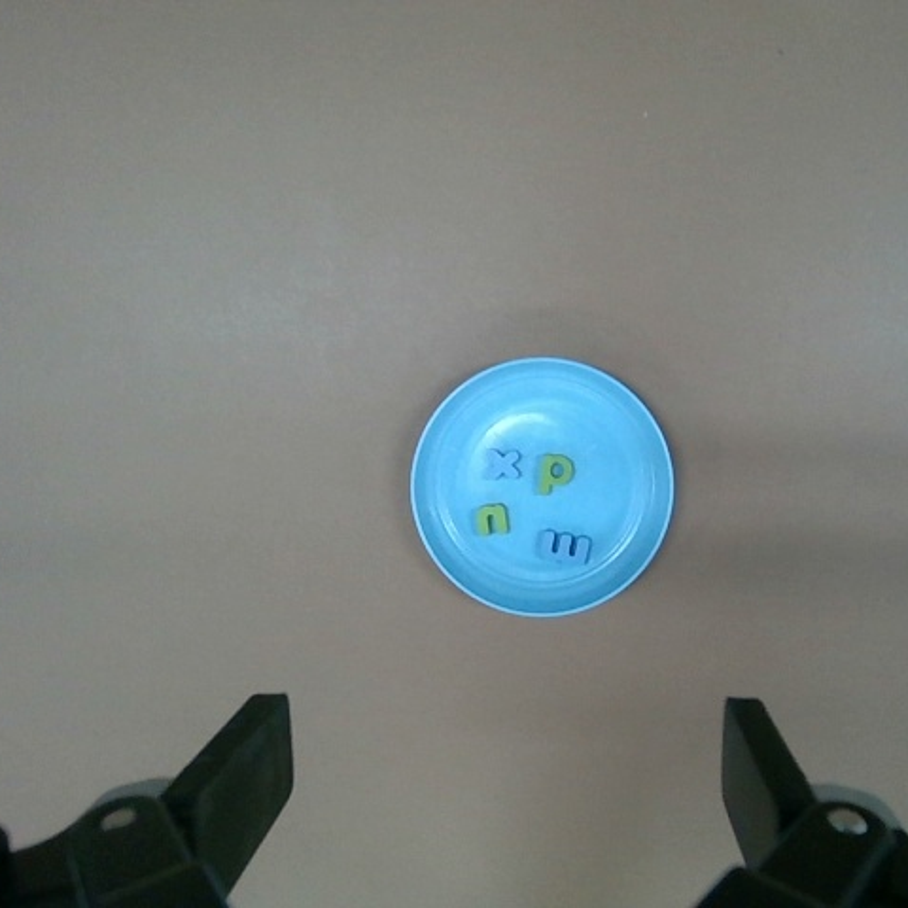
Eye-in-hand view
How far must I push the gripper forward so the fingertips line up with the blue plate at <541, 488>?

0.416 m

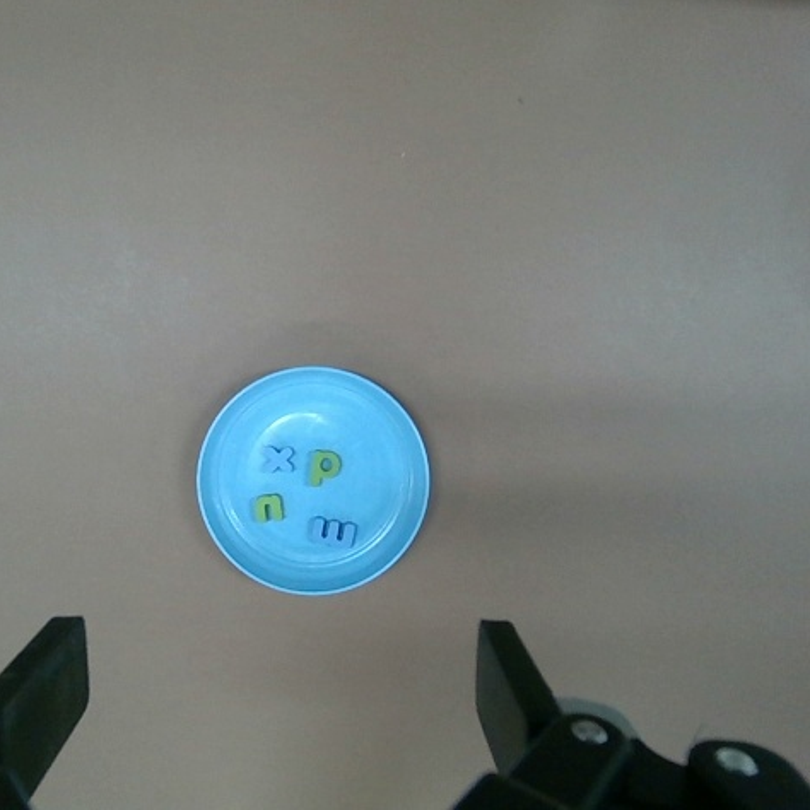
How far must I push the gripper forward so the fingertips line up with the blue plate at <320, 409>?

0.425 m

